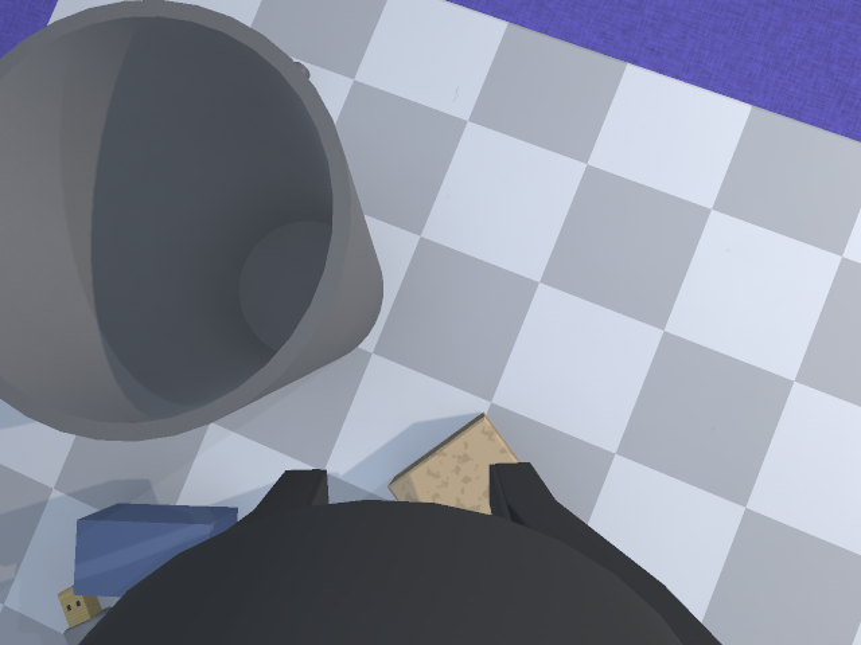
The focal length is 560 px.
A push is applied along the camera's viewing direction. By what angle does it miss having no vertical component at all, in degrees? 84
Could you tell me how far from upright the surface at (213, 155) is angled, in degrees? 7
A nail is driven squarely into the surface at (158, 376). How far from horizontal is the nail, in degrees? 6
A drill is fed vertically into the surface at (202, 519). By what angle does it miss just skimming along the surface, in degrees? 2
